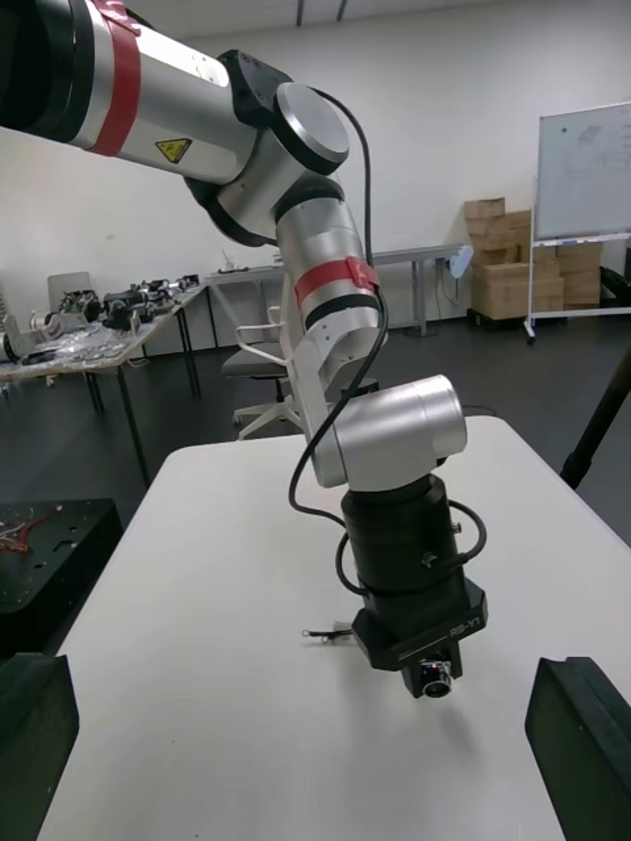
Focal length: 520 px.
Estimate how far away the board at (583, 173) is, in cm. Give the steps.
Actual size ≈ 82.6 cm
Edges: (583, 111), (583, 234)
Apparent size = 234 - 111 = 123 px
Distance = focal length * actual size / apparent size = 520 * 82.6 / 123 = 349.2 cm
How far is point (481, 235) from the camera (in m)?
4.38
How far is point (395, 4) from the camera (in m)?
3.86
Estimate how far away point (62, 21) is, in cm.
32.0
